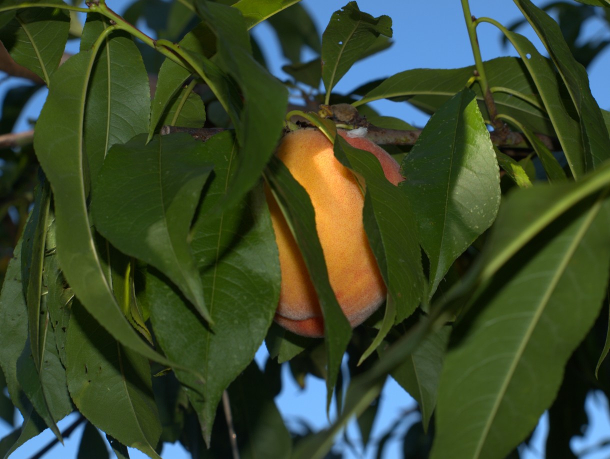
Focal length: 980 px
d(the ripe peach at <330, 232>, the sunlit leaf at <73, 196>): 9.2 centimetres
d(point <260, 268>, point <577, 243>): 10.5 centimetres
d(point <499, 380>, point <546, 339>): 1.9 centimetres
